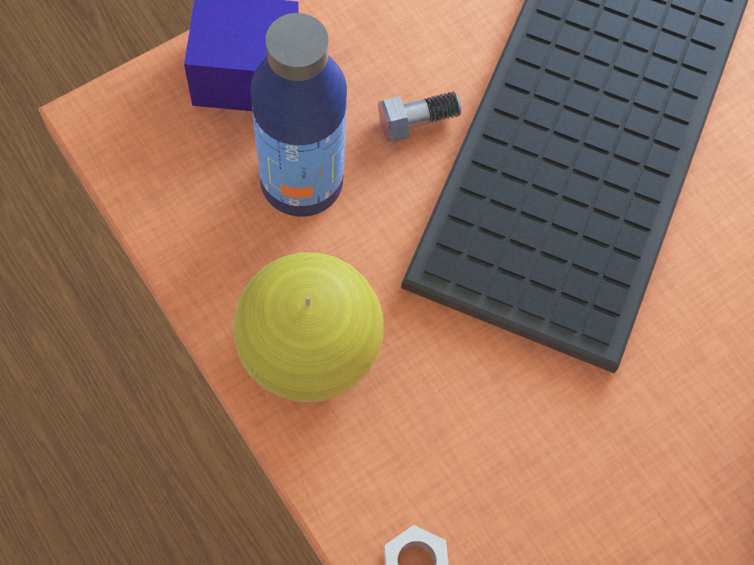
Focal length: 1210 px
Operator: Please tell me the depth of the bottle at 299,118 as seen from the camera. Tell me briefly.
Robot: Around 23.8 in.
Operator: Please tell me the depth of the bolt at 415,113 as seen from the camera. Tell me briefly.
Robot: Around 28.1 in.
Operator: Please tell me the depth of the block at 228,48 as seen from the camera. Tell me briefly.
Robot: Around 27.2 in.
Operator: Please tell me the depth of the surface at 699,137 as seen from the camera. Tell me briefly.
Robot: Around 28.6 in.
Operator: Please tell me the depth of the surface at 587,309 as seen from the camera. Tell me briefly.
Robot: Around 26.8 in.
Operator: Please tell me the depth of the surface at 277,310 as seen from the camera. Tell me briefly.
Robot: Around 24.1 in.
